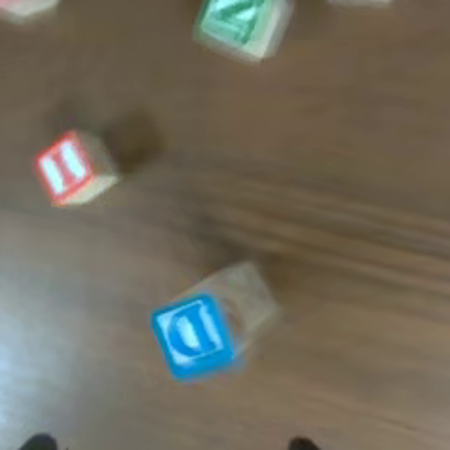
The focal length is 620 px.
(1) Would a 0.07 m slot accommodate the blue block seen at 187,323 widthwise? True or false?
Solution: true
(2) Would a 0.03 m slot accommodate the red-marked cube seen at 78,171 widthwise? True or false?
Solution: false
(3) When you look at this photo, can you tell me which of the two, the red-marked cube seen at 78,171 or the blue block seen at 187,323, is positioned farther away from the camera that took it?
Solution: the red-marked cube
